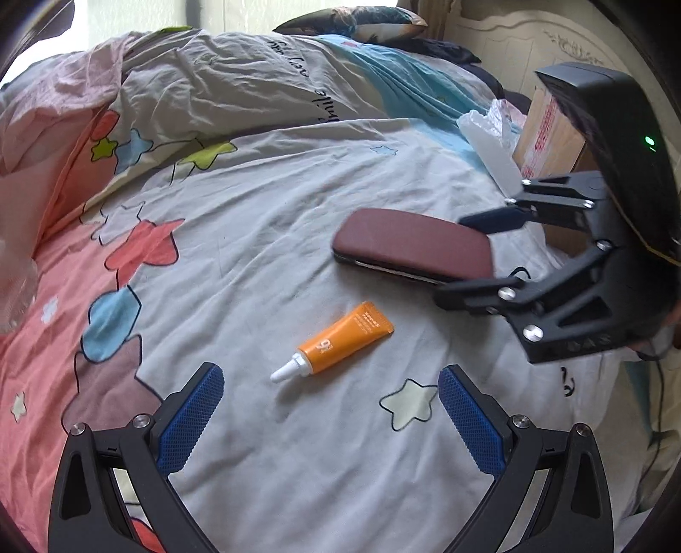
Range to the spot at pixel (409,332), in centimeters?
The camera is separated from the spot at pixel (409,332) by 15 cm.
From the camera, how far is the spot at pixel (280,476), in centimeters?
Looking through the camera, the spot at pixel (280,476) is about 10 cm away.
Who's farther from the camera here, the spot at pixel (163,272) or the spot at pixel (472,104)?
For the spot at pixel (163,272) versus the spot at pixel (472,104), the deeper object is the spot at pixel (472,104).
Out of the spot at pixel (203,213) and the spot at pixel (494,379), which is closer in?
In this photo, of the spot at pixel (203,213) and the spot at pixel (494,379), the one closer to the camera is the spot at pixel (494,379).
